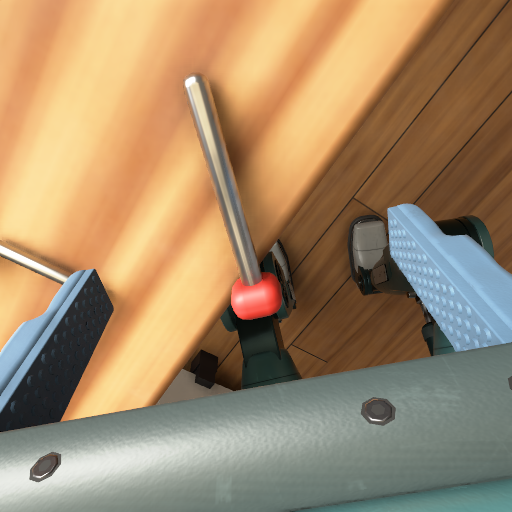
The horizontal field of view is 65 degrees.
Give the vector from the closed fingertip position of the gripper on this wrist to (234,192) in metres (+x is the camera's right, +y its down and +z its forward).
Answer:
(-0.005, -0.030, 0.027)

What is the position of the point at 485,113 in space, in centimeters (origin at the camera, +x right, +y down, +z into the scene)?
(51.5, -32.0, 89.5)

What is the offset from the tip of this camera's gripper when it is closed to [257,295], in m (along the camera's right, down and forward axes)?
(0.006, 0.017, 0.041)

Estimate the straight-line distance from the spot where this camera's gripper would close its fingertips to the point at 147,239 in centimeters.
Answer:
7.3

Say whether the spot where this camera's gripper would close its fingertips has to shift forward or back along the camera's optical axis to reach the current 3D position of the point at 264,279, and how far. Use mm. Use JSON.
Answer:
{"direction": "forward", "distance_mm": 49}

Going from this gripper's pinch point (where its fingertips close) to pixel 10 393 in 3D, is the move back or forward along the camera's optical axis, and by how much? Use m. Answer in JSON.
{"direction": "back", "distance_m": 0.055}

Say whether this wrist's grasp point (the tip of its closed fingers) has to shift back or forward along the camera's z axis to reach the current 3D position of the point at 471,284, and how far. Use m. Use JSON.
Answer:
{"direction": "back", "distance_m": 0.057}

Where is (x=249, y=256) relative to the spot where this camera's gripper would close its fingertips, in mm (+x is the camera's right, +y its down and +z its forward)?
(2, -2, 39)

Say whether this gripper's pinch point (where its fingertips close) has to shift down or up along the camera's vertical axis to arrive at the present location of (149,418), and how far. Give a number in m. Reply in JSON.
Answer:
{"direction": "down", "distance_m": 0.024}

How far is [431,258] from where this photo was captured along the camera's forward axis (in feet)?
0.361

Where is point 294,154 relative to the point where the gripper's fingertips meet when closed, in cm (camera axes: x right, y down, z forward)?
(2.3, -4.9, 3.3)

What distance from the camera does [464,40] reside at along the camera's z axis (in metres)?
0.825

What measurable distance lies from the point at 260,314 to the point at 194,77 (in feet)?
0.362

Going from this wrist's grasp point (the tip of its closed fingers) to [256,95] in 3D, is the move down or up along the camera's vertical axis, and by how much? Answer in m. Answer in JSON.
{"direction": "up", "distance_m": 0.071}

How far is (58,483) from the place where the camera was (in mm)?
58

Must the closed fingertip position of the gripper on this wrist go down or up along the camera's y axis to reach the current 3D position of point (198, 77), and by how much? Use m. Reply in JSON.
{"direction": "up", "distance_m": 0.073}

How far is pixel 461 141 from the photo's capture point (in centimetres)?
92.4

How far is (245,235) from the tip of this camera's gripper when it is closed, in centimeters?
3.7
